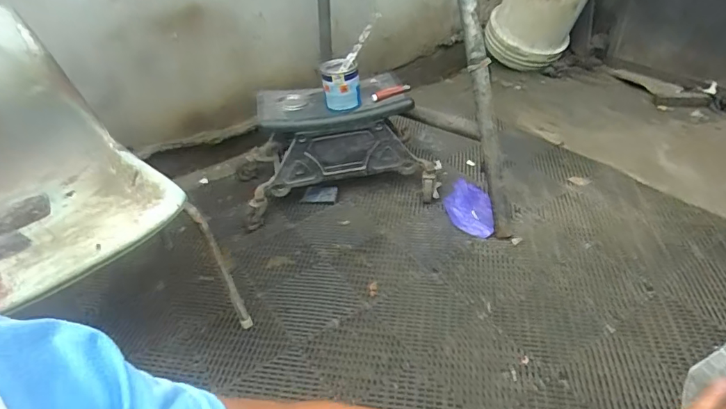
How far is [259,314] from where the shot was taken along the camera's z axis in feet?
3.896

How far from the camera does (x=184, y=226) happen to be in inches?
58.33

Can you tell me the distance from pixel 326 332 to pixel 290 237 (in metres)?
0.373

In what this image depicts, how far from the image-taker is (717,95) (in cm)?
194.4

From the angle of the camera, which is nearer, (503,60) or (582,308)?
(582,308)

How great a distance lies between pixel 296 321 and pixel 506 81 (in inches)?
61.65

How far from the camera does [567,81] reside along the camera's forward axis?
7.154ft

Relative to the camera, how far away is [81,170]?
3.395 feet

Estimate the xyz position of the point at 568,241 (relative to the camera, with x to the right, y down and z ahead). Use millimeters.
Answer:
(578, 103, 1338)

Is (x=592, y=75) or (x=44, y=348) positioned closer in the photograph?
(x=44, y=348)

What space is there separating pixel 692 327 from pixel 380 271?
0.747m

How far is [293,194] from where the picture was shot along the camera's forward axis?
151.7cm

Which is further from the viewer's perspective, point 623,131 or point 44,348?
point 623,131

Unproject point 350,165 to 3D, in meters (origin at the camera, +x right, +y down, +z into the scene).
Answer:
(-0.039, -0.118, 1.430)

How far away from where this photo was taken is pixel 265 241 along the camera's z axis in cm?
140.4

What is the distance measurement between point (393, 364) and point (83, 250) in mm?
678

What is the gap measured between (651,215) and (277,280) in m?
1.107

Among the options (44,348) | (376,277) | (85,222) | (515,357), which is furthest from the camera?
(376,277)

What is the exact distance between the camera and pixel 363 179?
1.581m

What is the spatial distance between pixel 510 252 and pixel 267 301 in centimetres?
66.9

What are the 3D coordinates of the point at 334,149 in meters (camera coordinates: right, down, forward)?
(-0.085, -0.163, 1.403)

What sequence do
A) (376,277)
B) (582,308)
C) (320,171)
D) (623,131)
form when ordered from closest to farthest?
1. (582,308)
2. (376,277)
3. (320,171)
4. (623,131)

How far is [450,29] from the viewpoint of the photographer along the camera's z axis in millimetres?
2284
